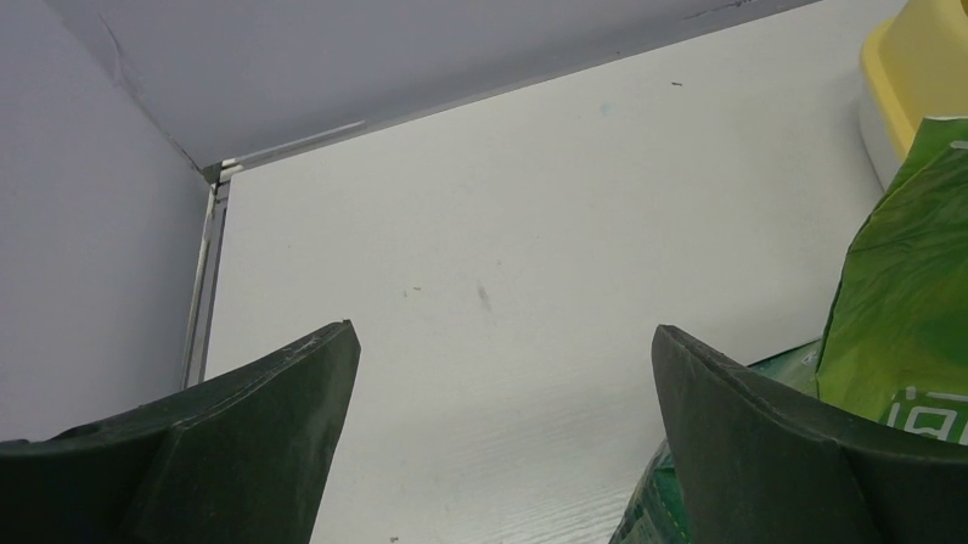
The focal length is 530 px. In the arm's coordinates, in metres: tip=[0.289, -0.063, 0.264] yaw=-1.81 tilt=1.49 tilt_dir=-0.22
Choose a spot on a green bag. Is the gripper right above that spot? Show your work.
Green bag: at (926, 362)
Going straight down, the gripper lands at: (582, 510)
Gap right in the picture ~ 0.140 m
Gap up in the picture ~ 0.009 m
Picture right, in the arm's axes = (cos(yaw), sin(yaw)) = (cos(-1.81), sin(-1.81)) = (-0.237, -0.972)
Picture up, in the arm's axes = (-sin(yaw), cos(yaw)) = (0.972, -0.237)
Move = gap right * picture right + gap up * picture up = 0.140 * (-0.237, -0.972) + 0.009 * (0.972, -0.237) = (-0.024, -0.138) m
Goal = tip + move = (0.289, -0.063) + (-0.024, -0.138) = (0.265, -0.201) m
Length of the move = sqrt((-0.024)**2 + (-0.138)**2) = 0.140 m
Lined up (within 0.02 m)? 0.140 >= 0.02, so no
